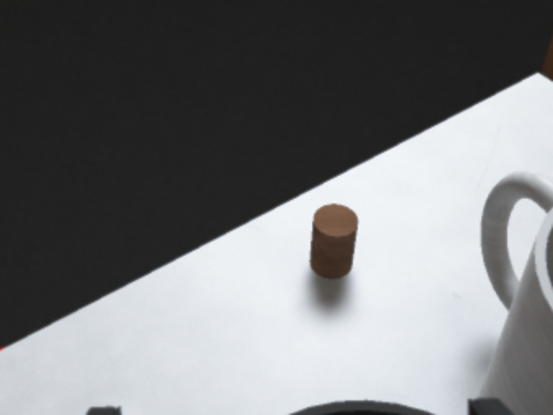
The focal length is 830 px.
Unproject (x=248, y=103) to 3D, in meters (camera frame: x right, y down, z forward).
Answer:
(-0.067, -0.245, 1.950)

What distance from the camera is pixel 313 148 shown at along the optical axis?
6.046ft

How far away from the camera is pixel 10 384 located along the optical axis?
0.313 metres

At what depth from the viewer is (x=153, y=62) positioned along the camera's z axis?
80.94 inches

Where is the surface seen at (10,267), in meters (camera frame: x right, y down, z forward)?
(-0.514, 0.117, 1.578)

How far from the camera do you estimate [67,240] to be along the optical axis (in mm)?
1632

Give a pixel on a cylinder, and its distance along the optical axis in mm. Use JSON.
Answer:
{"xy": [332, 241], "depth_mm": 338}

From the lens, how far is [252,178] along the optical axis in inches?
69.75

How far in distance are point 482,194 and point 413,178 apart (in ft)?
0.105

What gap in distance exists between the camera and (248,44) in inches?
83.41

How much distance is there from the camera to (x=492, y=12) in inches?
88.44

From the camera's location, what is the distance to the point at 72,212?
5.531ft
